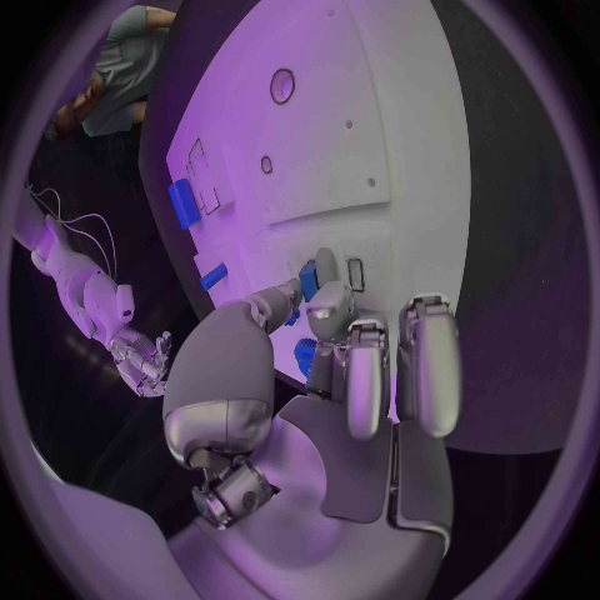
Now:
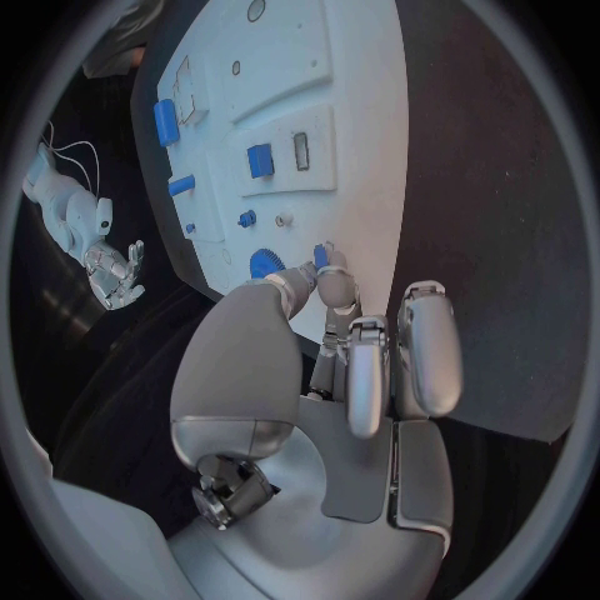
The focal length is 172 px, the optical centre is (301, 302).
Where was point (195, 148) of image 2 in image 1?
[222, 235]
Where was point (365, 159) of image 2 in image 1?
[421, 286]
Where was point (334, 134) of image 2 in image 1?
[391, 260]
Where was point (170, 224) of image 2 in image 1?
[197, 292]
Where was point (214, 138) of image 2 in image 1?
[245, 232]
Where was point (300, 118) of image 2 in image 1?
[355, 240]
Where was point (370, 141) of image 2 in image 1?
[427, 271]
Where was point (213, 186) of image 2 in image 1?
[248, 278]
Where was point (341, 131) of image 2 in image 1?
[399, 258]
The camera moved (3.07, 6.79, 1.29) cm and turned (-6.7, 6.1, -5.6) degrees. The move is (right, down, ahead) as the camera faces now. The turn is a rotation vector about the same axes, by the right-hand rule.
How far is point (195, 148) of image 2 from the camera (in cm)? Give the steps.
In image 1: (222, 235)
Lens distortion: too large to triangulate
Estimated depth ~ 17.8 cm
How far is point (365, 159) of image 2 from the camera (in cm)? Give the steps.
In image 1: (421, 286)
Lens distortion: too large to triangulate
Estimated depth ~ 10.1 cm
